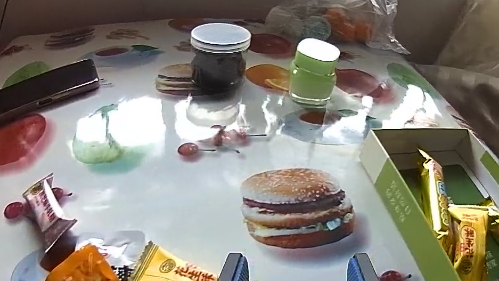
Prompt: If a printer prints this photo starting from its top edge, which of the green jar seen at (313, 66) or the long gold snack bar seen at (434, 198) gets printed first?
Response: The green jar.

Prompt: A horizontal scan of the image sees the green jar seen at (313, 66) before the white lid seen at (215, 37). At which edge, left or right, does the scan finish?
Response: Left.

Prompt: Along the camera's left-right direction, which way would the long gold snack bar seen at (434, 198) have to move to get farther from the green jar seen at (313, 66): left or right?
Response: Right.

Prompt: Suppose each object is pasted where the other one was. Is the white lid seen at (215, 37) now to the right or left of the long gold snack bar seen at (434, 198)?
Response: Right.

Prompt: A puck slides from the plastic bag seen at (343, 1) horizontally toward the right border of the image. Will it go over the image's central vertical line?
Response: No.

